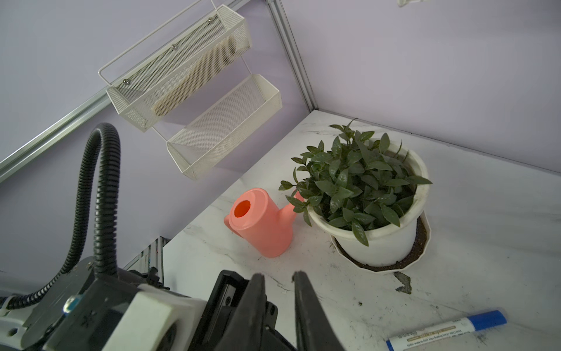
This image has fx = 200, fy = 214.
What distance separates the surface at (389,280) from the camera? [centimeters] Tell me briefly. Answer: The surface at (389,280) is at a depth of 31.4 cm.
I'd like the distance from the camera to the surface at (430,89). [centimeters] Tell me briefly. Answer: The surface at (430,89) is at a depth of 39.4 cm.
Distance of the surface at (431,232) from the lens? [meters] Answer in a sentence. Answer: The surface at (431,232) appears at a camera distance of 0.328 m.
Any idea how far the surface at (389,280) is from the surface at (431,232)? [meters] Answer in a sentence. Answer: A straight line from the surface at (389,280) to the surface at (431,232) would be 0.105 m long.
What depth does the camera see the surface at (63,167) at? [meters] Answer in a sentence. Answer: The z-distance from the camera to the surface at (63,167) is 0.497 m.
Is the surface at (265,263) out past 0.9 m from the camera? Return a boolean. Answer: false
